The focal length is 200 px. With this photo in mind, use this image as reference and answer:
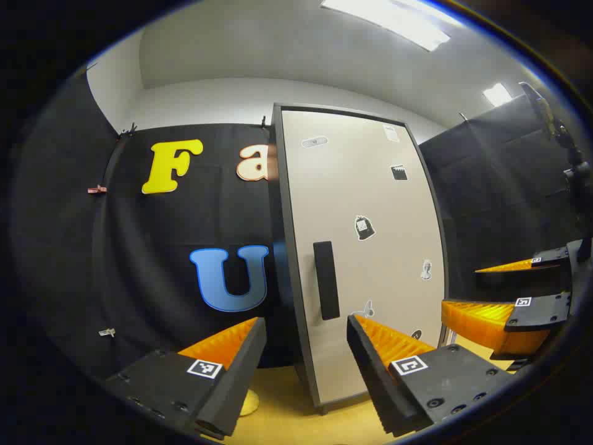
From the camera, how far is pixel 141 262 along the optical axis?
63.8 cm

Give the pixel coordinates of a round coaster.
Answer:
(249,402)

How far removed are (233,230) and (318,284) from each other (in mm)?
584

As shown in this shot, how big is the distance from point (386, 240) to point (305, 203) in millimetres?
183

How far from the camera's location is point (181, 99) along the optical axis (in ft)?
3.133

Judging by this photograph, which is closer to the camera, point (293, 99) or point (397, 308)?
point (397, 308)

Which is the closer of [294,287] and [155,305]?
[294,287]

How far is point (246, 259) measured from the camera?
0.778 m

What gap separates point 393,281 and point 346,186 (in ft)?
0.784

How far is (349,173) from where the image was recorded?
1.280 ft

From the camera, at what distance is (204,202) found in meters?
0.795

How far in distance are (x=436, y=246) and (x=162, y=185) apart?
104.7cm

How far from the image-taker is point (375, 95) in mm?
1631

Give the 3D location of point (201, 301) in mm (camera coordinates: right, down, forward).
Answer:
(-389, 363, 676)

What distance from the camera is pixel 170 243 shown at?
701 mm

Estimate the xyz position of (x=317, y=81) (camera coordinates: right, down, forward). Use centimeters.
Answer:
(19.6, -162.0, 150.9)

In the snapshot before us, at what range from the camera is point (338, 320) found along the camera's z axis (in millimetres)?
317

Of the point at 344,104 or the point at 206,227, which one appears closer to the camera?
the point at 206,227
